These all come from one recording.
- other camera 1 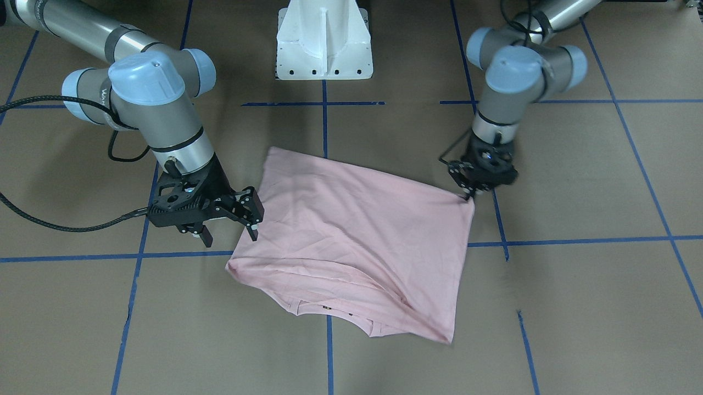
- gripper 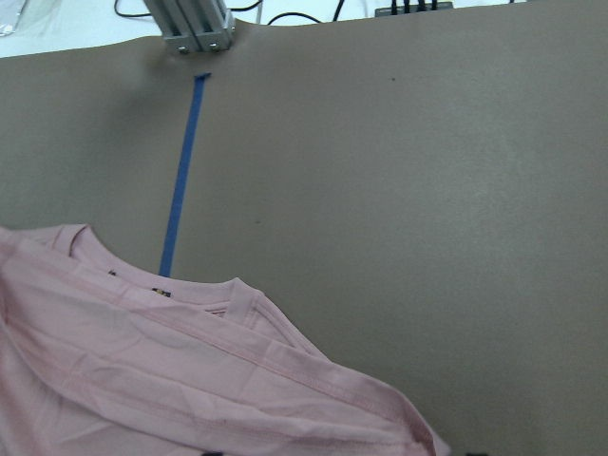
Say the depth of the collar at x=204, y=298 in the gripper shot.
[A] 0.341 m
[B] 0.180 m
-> [A] 0.341 m
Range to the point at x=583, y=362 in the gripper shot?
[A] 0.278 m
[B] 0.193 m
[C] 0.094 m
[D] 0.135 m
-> [A] 0.278 m
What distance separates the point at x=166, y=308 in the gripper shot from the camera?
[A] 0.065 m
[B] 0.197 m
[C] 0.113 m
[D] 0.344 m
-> [D] 0.344 m
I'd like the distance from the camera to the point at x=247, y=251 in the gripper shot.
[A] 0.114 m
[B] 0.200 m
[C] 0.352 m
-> [C] 0.352 m
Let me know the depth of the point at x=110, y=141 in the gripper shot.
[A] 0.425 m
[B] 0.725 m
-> [A] 0.425 m
